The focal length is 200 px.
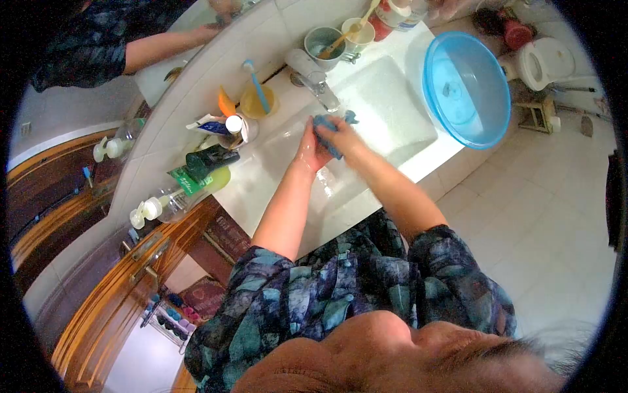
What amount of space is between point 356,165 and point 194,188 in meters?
0.325

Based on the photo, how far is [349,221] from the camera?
1.874 ft

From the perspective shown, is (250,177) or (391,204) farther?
(250,177)

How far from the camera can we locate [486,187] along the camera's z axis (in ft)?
4.256

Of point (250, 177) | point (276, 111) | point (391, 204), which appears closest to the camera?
point (391, 204)

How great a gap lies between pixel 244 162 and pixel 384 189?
36.4cm

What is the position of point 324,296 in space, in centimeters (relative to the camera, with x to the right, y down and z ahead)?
(1.2, 13.0, 25.3)

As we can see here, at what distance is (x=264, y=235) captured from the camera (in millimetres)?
361

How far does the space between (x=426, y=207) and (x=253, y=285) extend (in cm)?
32.3

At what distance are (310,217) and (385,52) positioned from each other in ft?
1.712

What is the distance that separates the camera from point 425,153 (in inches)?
18.73

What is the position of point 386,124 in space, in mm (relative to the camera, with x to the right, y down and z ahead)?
(213, -228, 547)

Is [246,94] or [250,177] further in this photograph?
[250,177]

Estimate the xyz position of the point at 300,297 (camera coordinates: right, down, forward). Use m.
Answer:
(-0.019, 0.122, 0.236)

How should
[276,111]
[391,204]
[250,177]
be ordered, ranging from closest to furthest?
1. [391,204]
2. [276,111]
3. [250,177]

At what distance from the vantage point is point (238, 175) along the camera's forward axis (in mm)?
527

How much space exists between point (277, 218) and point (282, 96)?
0.981 feet

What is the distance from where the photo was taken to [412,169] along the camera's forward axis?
0.489 metres

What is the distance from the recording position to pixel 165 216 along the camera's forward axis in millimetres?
347

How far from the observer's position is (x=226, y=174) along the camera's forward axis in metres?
0.521

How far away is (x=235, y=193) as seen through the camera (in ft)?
1.808

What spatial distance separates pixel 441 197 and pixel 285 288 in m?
1.553
